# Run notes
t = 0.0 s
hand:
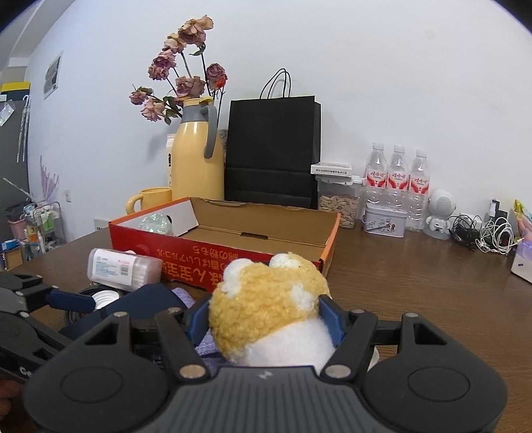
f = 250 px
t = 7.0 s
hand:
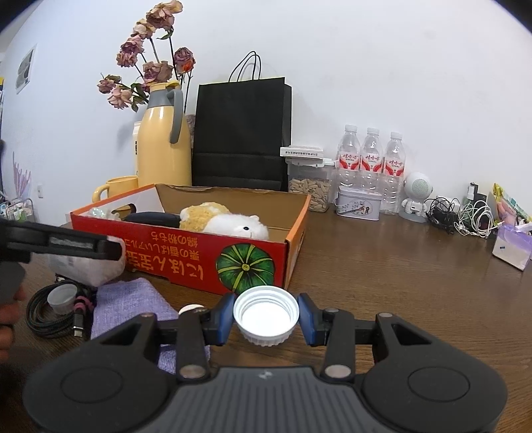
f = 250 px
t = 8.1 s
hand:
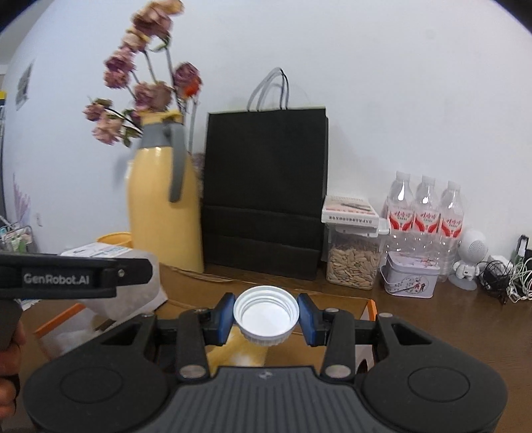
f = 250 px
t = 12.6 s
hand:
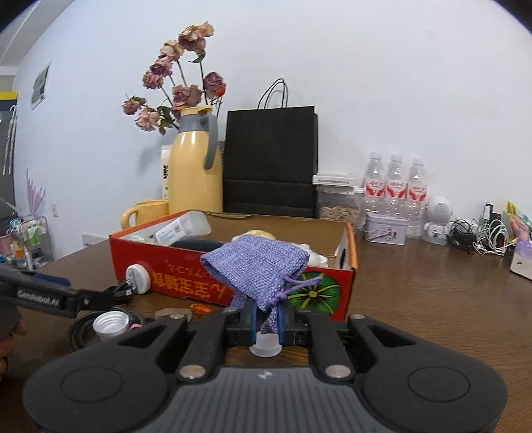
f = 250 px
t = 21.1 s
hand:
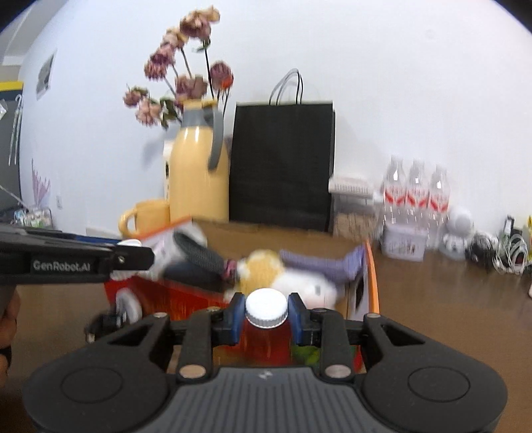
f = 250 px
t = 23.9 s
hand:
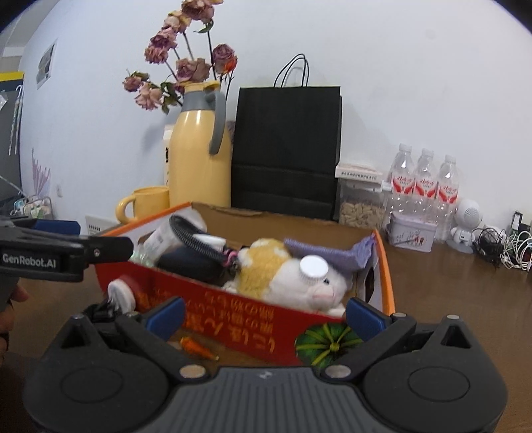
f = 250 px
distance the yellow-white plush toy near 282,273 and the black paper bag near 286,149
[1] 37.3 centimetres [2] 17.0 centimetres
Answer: [1] 37.3 centimetres
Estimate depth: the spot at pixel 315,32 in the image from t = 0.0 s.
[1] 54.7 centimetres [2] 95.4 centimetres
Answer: [1] 54.7 centimetres
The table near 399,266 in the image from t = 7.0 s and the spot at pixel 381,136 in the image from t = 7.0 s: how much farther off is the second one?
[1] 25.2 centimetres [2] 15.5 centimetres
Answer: [1] 25.2 centimetres
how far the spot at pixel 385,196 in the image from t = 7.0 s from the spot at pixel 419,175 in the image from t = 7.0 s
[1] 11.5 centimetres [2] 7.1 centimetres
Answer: [1] 11.5 centimetres
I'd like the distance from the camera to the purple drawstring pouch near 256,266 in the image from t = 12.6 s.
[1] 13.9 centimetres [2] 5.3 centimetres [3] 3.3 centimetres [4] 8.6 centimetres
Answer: [1] 13.9 centimetres
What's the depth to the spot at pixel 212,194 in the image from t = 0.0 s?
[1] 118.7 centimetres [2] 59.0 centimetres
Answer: [2] 59.0 centimetres
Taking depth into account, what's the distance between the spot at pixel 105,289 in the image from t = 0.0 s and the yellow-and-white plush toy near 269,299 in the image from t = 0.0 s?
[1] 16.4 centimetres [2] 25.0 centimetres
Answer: [2] 25.0 centimetres
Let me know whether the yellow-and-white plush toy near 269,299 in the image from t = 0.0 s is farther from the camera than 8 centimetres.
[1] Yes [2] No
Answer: [1] Yes
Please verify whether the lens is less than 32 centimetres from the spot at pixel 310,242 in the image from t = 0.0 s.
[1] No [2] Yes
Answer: [1] No
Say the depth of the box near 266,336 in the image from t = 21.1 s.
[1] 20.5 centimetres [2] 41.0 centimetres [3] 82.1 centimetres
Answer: [1] 20.5 centimetres
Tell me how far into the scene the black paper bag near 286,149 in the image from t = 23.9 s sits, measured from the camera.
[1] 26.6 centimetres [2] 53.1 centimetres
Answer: [2] 53.1 centimetres
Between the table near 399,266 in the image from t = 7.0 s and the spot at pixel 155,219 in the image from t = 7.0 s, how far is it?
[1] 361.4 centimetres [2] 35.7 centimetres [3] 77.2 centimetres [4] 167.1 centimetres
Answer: [2] 35.7 centimetres
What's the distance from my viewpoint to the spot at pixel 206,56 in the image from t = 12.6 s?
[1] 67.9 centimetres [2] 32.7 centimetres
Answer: [1] 67.9 centimetres
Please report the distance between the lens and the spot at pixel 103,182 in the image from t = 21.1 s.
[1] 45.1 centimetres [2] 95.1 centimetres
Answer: [2] 95.1 centimetres
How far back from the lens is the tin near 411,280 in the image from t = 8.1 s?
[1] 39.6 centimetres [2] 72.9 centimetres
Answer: [1] 39.6 centimetres
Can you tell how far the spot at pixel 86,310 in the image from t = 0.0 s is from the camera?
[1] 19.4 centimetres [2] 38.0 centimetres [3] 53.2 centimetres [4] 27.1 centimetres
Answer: [1] 19.4 centimetres
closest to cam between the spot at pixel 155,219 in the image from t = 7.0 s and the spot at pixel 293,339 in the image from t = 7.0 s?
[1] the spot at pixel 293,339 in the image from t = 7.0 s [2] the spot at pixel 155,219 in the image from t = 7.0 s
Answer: [1] the spot at pixel 293,339 in the image from t = 7.0 s
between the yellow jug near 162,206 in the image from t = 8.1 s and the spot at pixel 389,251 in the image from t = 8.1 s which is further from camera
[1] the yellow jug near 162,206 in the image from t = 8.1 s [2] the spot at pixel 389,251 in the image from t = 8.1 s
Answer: [2] the spot at pixel 389,251 in the image from t = 8.1 s
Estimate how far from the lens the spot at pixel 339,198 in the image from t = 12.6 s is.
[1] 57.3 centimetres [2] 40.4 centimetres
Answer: [1] 57.3 centimetres
